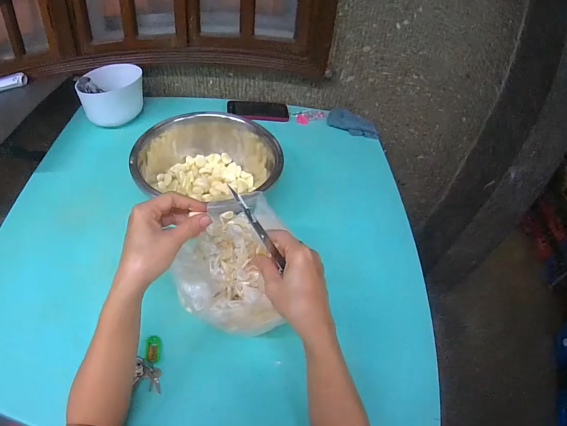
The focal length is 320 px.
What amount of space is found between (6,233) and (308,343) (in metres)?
0.618

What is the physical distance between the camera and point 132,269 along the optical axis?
0.925 ft

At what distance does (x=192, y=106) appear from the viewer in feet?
2.751

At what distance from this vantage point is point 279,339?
0.452 meters

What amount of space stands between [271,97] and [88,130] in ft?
1.743

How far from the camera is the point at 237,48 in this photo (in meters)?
0.771

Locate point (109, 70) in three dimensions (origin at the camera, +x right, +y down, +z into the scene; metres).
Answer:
(-0.434, -0.409, 0.699)

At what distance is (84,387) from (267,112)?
773 millimetres

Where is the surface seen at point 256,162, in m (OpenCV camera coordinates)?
(-0.047, -0.094, 0.580)

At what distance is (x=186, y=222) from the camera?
1.086 ft

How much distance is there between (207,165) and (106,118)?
32.5 cm

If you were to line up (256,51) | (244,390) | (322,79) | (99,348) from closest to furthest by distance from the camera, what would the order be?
(99,348), (244,390), (256,51), (322,79)

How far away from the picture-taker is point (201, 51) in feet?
2.538

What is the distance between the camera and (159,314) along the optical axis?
42.4cm

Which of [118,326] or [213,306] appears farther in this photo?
[213,306]

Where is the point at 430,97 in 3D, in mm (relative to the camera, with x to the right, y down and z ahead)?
(494, -372, 888)

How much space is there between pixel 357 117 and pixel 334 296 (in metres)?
0.581

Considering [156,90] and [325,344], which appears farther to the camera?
[156,90]

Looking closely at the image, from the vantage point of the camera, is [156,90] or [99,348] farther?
[156,90]

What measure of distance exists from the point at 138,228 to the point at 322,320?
213 mm

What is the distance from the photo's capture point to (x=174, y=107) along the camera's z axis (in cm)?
81.4

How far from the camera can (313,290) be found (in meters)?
0.313

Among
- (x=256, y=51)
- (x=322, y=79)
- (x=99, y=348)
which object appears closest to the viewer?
(x=99, y=348)
